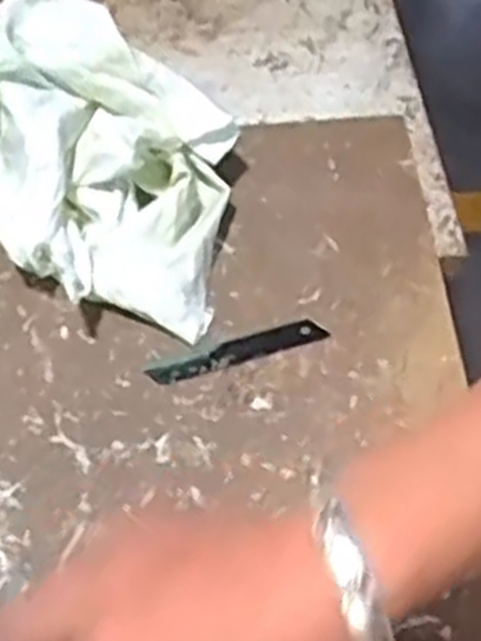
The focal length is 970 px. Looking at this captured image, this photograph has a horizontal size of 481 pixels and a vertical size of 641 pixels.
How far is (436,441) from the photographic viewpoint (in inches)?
12.68

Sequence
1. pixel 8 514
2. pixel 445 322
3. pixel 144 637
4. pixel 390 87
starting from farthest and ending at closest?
pixel 390 87 → pixel 445 322 → pixel 8 514 → pixel 144 637

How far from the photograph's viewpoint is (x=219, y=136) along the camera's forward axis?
60.2cm

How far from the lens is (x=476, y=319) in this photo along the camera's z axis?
186.7 centimetres

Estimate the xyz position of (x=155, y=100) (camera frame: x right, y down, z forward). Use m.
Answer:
(-0.048, -0.125, 0.582)

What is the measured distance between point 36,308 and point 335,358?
173 mm

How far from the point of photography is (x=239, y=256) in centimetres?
58.5

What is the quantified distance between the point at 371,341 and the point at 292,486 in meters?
0.103

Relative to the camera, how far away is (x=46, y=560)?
1.513 ft

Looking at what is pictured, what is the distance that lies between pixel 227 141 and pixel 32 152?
0.117 meters

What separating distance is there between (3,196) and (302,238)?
0.172 m

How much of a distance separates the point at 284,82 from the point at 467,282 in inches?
47.11

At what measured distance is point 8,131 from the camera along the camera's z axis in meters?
0.562

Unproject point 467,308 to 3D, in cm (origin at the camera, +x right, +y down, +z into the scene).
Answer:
(43.8, -2.3, 186.7)

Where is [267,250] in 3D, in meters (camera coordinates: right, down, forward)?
(0.016, -0.041, 0.587)

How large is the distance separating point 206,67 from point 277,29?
0.230ft

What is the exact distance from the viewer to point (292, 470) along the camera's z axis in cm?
48.5

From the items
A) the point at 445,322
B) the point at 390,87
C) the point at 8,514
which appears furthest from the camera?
the point at 390,87

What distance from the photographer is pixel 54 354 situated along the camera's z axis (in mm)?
546

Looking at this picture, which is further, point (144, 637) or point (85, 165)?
point (85, 165)

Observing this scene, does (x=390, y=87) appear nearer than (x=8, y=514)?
No

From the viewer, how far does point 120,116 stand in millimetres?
586
